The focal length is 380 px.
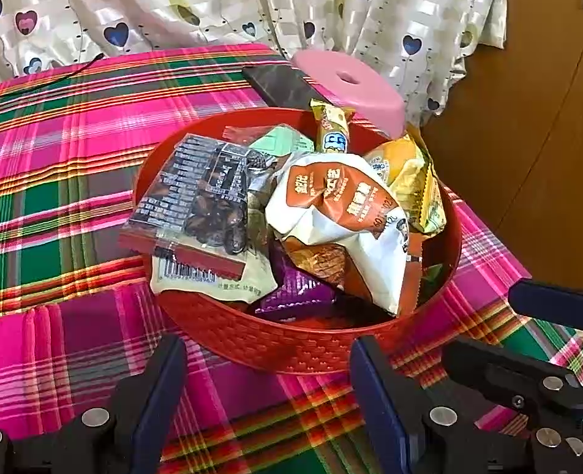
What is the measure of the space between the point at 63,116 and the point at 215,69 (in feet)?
0.779

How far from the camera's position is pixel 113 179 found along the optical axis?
11.74 inches

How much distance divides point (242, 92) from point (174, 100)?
8.9cm

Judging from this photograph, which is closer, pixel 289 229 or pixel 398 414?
pixel 398 414

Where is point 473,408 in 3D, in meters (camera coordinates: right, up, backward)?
(0.115, -0.104, -0.197)

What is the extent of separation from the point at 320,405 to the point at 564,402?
0.135m

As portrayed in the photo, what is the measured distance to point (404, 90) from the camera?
886 millimetres

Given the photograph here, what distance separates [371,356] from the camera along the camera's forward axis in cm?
10.4

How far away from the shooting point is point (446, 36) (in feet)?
2.558

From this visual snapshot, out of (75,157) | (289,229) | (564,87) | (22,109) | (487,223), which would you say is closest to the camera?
(289,229)

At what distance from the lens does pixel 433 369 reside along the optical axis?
0.214 metres

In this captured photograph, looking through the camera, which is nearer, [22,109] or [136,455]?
[136,455]

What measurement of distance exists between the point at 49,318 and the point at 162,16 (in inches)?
22.17

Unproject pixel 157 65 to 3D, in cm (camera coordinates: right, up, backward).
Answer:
(-20.0, 26.4, -50.6)

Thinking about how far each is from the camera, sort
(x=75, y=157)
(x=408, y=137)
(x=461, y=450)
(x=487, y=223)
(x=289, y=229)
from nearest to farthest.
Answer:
(x=461, y=450), (x=289, y=229), (x=408, y=137), (x=75, y=157), (x=487, y=223)

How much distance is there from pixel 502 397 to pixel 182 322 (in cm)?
15.6

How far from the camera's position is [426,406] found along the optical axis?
0.080 metres

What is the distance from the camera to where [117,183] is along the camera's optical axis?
0.295 meters

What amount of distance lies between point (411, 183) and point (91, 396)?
0.239 meters

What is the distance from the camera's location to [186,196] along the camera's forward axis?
0.188 meters

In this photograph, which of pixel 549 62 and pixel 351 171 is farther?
pixel 549 62

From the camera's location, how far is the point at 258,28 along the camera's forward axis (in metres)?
0.717

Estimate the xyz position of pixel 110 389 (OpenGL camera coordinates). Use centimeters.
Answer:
(-9.7, -8.3, -17.4)
